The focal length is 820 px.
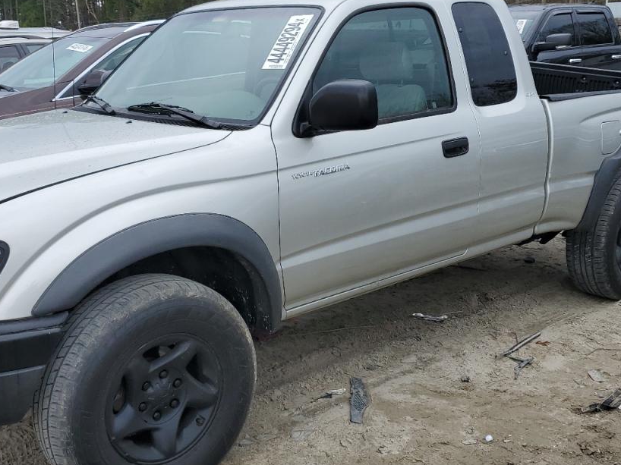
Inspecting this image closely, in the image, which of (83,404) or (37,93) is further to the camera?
(37,93)

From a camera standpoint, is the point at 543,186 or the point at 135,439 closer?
the point at 135,439

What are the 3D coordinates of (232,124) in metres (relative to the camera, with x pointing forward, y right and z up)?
(3.49, -0.33, 0.46)

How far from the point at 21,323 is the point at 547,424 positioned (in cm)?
249

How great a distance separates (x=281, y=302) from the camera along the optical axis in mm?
3553

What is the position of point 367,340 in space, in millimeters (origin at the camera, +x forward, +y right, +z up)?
(4901, 336, -649)

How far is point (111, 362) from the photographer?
111 inches

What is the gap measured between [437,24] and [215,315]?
2.05 meters

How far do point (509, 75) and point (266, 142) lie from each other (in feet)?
5.80

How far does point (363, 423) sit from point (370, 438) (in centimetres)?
14

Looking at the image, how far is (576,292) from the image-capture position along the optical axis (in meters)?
5.75

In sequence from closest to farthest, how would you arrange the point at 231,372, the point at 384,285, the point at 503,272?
the point at 231,372 < the point at 384,285 < the point at 503,272

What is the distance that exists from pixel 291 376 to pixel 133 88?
1735 mm

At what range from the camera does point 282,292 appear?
11.7 feet

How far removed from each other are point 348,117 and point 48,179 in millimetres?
1196

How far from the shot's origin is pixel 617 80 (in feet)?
20.4

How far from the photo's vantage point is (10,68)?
843 cm

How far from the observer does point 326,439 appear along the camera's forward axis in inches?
148

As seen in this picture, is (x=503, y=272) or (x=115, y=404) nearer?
(x=115, y=404)

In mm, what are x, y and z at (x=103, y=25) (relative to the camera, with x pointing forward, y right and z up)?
(9349, -2382, 2385)

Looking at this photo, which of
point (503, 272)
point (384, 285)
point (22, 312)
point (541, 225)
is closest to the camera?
point (22, 312)

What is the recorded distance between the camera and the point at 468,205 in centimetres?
431

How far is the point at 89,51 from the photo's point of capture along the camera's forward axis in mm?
8036
